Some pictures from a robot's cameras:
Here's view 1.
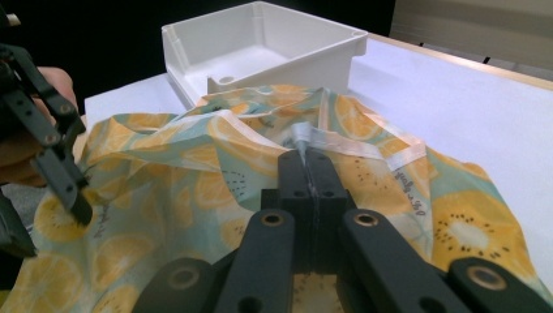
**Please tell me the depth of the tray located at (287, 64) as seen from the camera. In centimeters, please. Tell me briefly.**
That's 30.0 centimetres.

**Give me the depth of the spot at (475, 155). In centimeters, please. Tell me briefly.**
About 27.4 centimetres.

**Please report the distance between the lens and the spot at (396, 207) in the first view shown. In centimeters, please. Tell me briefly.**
The camera is 10.8 centimetres from the spot at (396, 207) in the first view shown.

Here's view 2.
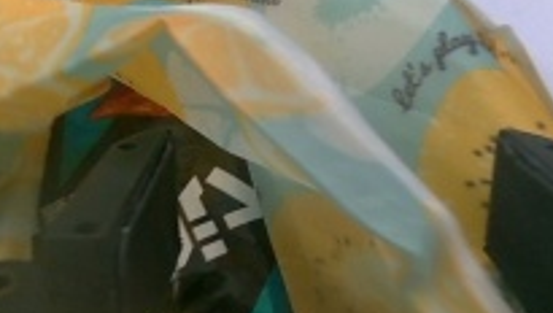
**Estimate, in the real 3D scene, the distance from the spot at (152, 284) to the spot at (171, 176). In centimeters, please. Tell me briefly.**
Best guess: 1.9 centimetres.

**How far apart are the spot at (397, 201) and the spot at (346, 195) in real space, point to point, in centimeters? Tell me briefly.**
0.8 centimetres

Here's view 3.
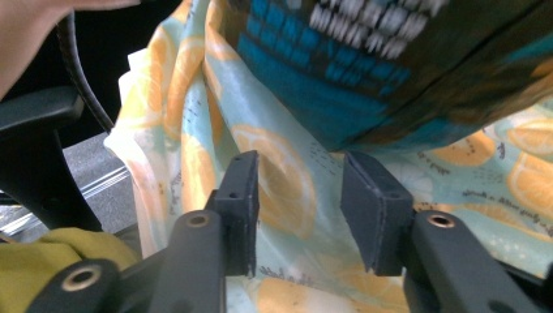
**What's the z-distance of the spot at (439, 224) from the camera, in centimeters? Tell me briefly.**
6.8 centimetres or so.

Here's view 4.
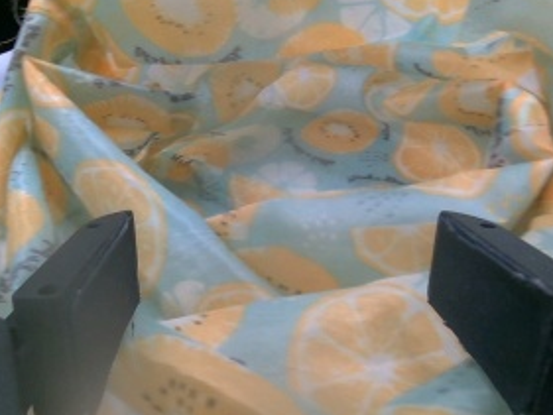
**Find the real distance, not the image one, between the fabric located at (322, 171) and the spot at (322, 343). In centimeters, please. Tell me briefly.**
I'd say 13.6 centimetres.

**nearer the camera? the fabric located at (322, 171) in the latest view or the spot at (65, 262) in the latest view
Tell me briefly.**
Closer: the spot at (65, 262) in the latest view

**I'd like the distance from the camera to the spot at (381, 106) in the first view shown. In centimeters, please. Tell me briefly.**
Approximately 35.9 centimetres.

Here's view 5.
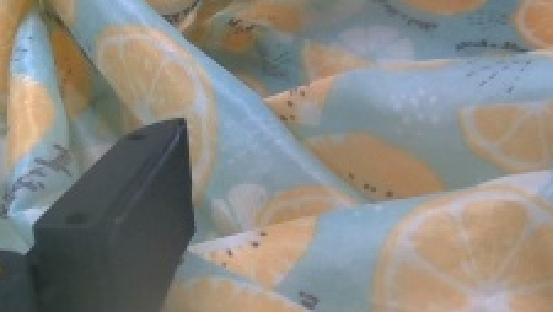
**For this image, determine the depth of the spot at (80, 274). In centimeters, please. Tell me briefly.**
I'd say 6.9 centimetres.

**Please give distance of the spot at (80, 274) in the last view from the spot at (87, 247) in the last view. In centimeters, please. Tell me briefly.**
About 0.4 centimetres apart.

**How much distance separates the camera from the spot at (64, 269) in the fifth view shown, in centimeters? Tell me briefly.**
That's 6.9 centimetres.

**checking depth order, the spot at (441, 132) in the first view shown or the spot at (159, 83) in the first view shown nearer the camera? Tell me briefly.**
The nearer one is the spot at (441, 132) in the first view shown.

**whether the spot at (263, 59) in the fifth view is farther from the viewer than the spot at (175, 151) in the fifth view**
Yes.

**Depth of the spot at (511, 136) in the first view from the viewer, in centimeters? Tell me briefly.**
About 28.6 centimetres from the camera.

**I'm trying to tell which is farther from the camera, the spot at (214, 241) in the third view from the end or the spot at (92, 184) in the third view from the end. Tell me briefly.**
Looks like the spot at (92, 184) in the third view from the end.

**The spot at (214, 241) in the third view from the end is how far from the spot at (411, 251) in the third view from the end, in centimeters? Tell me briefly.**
About 4.9 centimetres, straight-line.

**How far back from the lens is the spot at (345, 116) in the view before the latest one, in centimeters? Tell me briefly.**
Estimated at 24.8 centimetres.

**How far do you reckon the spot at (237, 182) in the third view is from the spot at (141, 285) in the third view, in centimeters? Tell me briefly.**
Straight line: 3.5 centimetres.

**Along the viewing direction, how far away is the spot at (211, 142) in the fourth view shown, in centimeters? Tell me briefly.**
It's roughly 25.2 centimetres from the lens.

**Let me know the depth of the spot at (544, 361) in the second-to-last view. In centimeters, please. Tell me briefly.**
7.3 centimetres from the camera.

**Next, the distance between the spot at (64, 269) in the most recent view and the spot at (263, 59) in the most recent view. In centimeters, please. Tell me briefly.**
~19.3 centimetres

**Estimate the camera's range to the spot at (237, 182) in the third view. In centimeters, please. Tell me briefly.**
Its depth is about 8.2 centimetres.

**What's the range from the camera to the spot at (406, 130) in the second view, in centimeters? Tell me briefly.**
I'd estimate 12.9 centimetres.

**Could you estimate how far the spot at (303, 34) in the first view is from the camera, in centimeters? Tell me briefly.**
The depth is 45.1 centimetres.

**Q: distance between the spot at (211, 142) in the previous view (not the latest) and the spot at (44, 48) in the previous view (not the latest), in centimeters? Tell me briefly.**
It comes to 10.3 centimetres.

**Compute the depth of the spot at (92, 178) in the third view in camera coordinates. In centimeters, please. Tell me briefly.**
Approximately 123.1 centimetres.

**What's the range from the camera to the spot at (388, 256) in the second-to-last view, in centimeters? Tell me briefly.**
The depth is 17.2 centimetres.

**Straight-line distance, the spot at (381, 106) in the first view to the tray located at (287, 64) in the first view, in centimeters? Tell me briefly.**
~13.9 centimetres

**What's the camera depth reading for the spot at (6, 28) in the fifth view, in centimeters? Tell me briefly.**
That's 19.2 centimetres.

